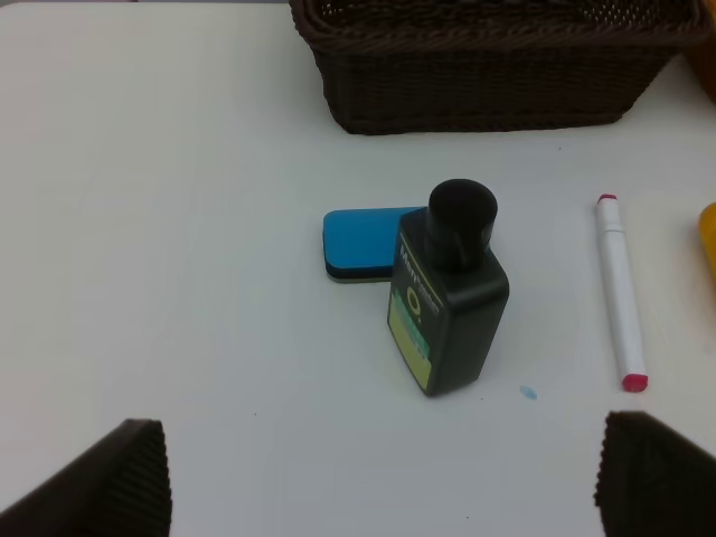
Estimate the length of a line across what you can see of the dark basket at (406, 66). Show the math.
Real size ~ 24.6 cm
Edge pixels: (319, 67), (661, 67)
Size in pixels = 661 - 319 = 342 px
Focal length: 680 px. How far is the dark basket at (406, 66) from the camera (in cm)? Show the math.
Distance = focal length * real size / size in pixels = 680 * 24.6 / 342 = 48.9 cm
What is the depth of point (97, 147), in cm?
50.1
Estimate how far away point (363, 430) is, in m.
0.388
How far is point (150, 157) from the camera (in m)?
0.498
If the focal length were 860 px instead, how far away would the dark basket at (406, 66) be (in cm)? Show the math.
Distance = focal length * real size / size in pixels = 860 * 24.6 / 342 = 61.9 cm
